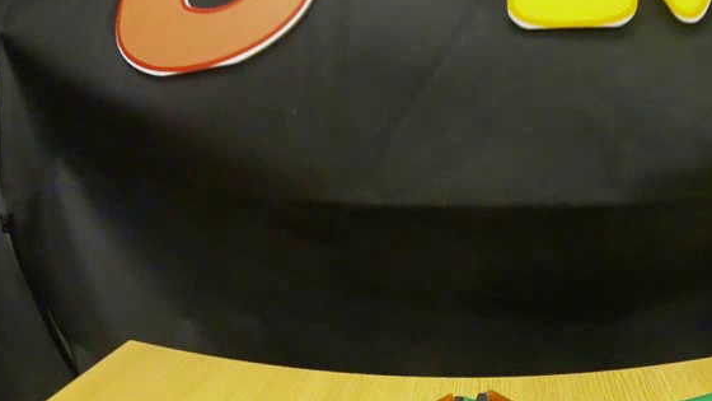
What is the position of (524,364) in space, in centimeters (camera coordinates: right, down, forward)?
(15.3, 18.5, 34.3)

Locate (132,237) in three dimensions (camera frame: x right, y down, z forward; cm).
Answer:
(-28.3, 5.2, 45.4)

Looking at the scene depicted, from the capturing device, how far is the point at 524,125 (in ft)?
0.886

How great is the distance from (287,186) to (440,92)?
0.156m

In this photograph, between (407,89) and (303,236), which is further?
(303,236)

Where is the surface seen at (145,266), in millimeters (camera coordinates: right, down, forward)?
(-271, 92, 462)

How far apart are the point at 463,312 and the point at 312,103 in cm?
24.0

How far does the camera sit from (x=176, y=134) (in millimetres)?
374

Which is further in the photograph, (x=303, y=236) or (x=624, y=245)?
(x=303, y=236)

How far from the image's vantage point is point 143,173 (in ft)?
1.371

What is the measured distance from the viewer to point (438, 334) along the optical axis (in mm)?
359

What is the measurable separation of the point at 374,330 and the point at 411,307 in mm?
52

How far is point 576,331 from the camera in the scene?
1.035 ft

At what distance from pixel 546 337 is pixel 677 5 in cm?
35.3

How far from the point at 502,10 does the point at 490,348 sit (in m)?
0.335

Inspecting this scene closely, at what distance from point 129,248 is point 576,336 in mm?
518

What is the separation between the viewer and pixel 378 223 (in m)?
0.337

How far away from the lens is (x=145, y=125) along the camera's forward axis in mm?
384

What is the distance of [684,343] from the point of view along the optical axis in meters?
0.278

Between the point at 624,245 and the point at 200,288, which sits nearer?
the point at 624,245

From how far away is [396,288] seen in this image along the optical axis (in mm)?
356
